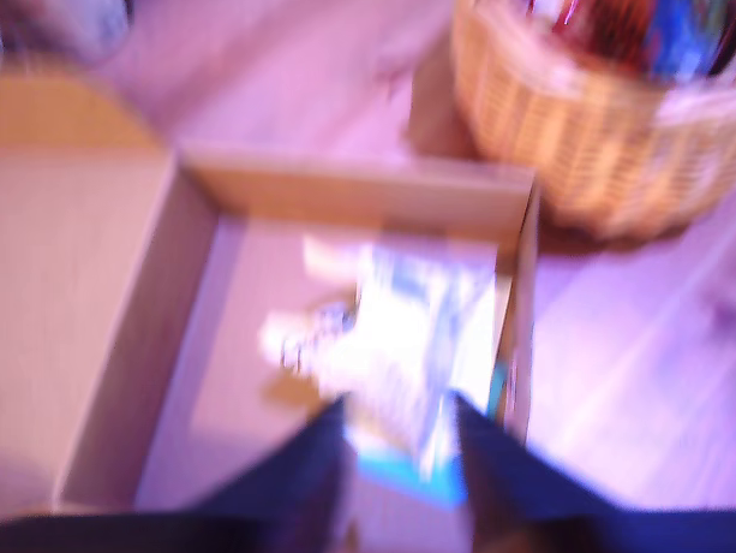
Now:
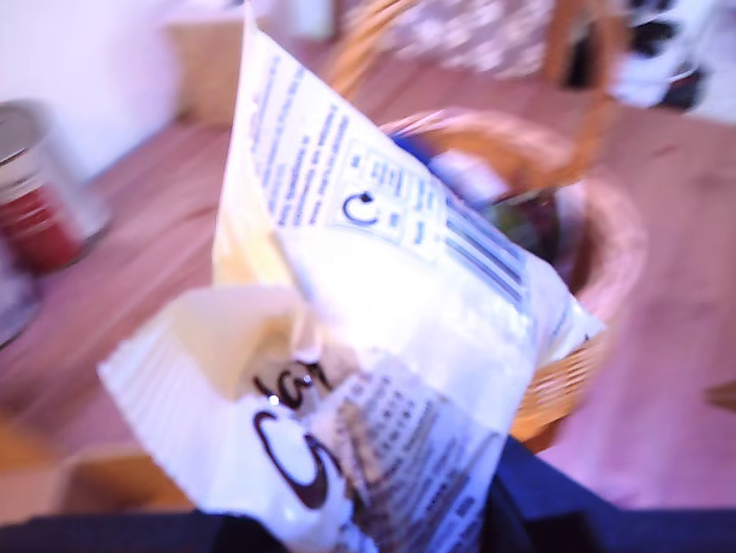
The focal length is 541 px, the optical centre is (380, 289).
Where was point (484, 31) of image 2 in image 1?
out of view
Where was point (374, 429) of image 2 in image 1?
moved
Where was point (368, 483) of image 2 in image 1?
moved
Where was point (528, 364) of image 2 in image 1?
moved
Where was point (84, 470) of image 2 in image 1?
[189, 174]
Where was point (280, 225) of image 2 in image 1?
moved
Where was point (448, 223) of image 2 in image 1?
out of view
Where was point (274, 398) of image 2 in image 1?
moved
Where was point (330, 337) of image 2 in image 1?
moved
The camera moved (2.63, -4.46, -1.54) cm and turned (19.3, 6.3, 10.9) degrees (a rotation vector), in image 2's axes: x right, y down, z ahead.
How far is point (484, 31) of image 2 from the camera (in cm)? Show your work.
Same point in image 1: out of view, so can't triangulate
Depth by eye ~ 63.1 cm
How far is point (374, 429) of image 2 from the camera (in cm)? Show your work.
Same point in image 1: it moved, so can't triangulate
Depth by eye ~ 7.5 cm
